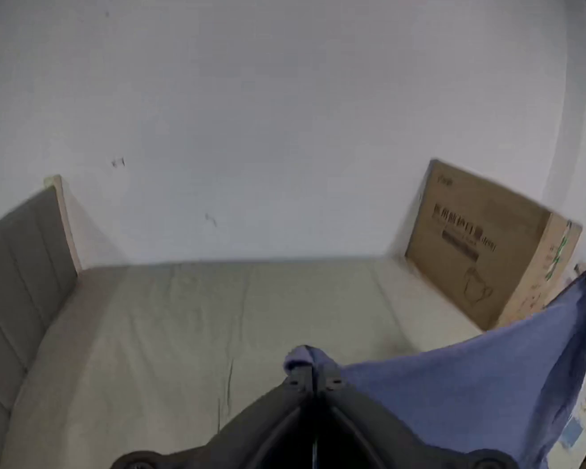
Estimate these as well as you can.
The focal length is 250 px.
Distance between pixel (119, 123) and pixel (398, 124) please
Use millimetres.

Roughly 1023 millimetres in a straight line.

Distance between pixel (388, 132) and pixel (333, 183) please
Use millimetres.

Roughly 312 millimetres in a straight line.

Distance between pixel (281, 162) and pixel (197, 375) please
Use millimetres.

Roughly 718 millimetres in a straight line.

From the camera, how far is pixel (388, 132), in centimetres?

Close to 91.9 centimetres.

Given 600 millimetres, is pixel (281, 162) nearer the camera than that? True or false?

false

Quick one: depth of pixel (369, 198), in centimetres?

103.1 centimetres or so.

